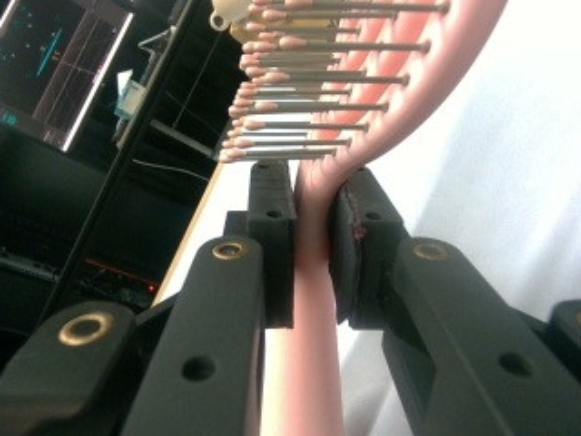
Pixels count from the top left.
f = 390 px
Q1. In this picture, how far from the camera is point <24, 293>? (in cm)
A1. 141.8

Q2. Tell me how far into the scene point <48, 182> sits, measured from the camera. (in cm)
A2. 151.3

Q3. How far into the scene is point <445, 55>, counting from the camera? (in cm)
A3. 7.0

Q4. Range to point <403, 39>? (in cm)
A4. 7.8

Q5. Could you estimate how far point <293, 209> is from the camera? (in cm)
A5. 8.9

Q6. What is the direct line distance between point <445, 55> and point <48, 182>? (in cm)
A6. 174.4

Q7. Checking: how far is point <436, 55> from my camera right now? (in cm)
A7. 7.1

